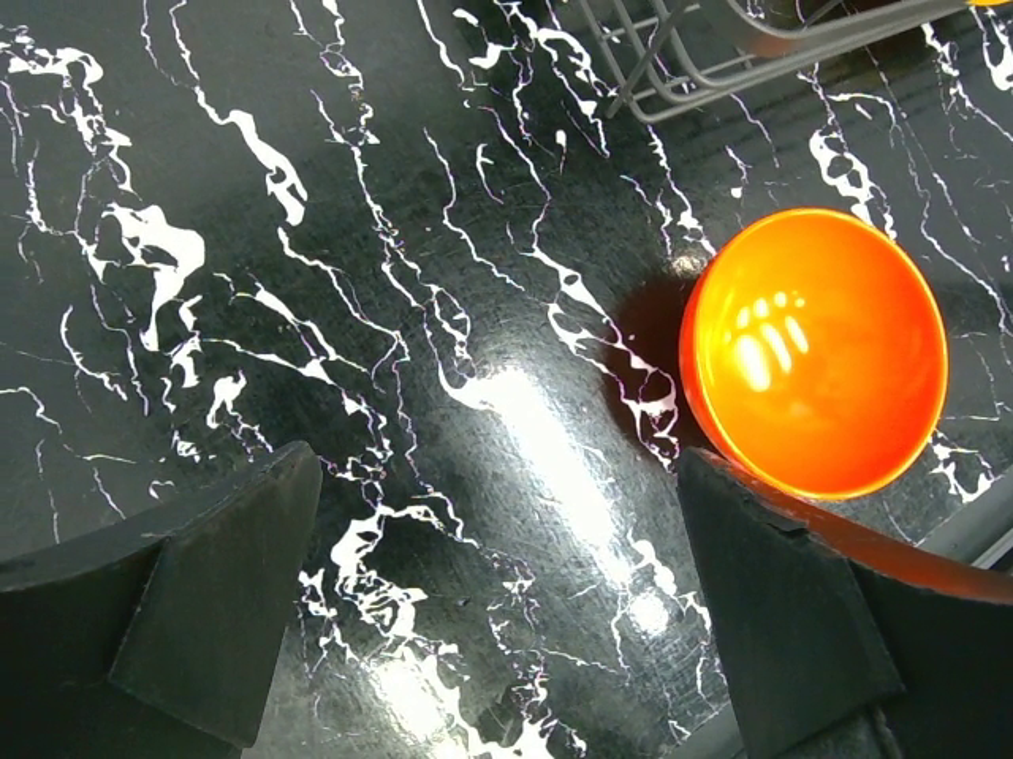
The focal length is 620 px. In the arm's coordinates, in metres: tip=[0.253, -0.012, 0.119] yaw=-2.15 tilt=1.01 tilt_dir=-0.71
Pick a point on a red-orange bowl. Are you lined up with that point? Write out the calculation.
Red-orange bowl: pixel (814, 364)
Spot straight below the gripper: (449, 463)
Gap right in the image ~ 0.155 m
Gap up in the image ~ 0.045 m
Image right, in the arm's axes = (cos(yaw), sin(yaw)) = (cos(-2.15), sin(-2.15)) = (-0.547, -0.837)
Image up, in the arm's axes = (-sin(yaw), cos(yaw)) = (0.837, -0.547)
Move = gap right * image right + gap up * image up = 0.155 * (-0.547, -0.837) + 0.045 * (0.837, -0.547) = (-0.047, -0.154) m
New position = tip + move = (0.253, -0.012) + (-0.047, -0.154) = (0.206, -0.166) m
Length of the move = sqrt((-0.047)**2 + (-0.154)**2) = 0.161 m
Lined up (within 0.02 m)? 0.161 >= 0.02, so no
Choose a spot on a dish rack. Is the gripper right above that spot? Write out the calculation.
Dish rack: pixel (676, 54)
Spot straight below the gripper: (449, 463)
Gap right in the image ~ 0.101 m
Gap up in the image ~ 0.194 m
Image right, in the arm's axes = (cos(yaw), sin(yaw)) = (cos(-2.15), sin(-2.15)) = (-0.547, -0.837)
Image up, in the arm's axes = (-sin(yaw), cos(yaw)) = (0.837, -0.547)
Move = gap right * image right + gap up * image up = 0.101 * (-0.547, -0.837) + 0.194 * (0.837, -0.547) = (0.107, -0.191) m
New position = tip + move = (0.253, -0.012) + (0.107, -0.191) = (0.360, -0.203) m
Length of the move = sqrt(0.107**2 + (-0.191)**2) = 0.219 m
Lined up (within 0.02 m)? 0.219 >= 0.02, so no
